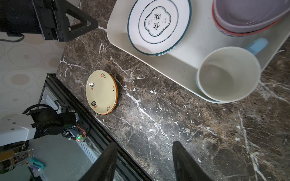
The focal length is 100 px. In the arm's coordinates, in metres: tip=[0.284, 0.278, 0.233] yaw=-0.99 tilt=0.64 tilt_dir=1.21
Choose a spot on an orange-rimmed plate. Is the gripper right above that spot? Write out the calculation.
Orange-rimmed plate: pixel (116, 89)
Where the gripper would land: (174, 110)
Error right in the image ≈ -0.184 m
Error up in the image ≈ 0.060 m
Image right, in the arm's axes = (cos(yaw), sin(yaw)) = (cos(-0.99), sin(-0.99)) = (0.549, -0.836)
Image up, in the arm's axes = (-sin(yaw), cos(yaw)) = (0.836, 0.549)
Move = error right × image right + error up × image up = -0.184 × (0.549, -0.836) + 0.060 × (0.836, 0.549) = (-0.051, 0.187) m
New position = tip + move = (0.284, 0.278) + (-0.051, 0.187) = (0.233, 0.465) m
Length of the move = √((-0.051)² + 0.187²) = 0.194 m
Lined up (within 0.02 m)? 0.194 ≥ 0.02, so no
